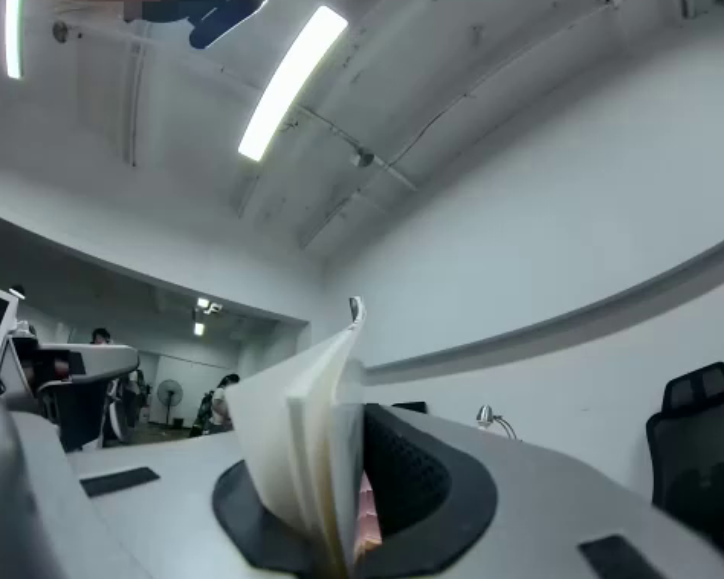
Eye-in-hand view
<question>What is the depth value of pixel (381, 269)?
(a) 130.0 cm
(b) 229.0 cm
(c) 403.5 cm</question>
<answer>b</answer>
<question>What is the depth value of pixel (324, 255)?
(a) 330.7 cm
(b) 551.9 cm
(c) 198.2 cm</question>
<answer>a</answer>
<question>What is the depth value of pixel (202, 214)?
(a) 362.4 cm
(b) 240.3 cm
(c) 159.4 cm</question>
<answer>b</answer>
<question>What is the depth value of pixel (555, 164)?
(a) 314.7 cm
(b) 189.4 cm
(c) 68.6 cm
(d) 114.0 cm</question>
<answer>d</answer>
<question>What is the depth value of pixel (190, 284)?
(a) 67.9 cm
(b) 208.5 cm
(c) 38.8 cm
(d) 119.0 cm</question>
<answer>b</answer>
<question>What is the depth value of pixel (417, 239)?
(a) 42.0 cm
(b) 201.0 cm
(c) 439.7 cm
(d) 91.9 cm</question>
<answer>b</answer>
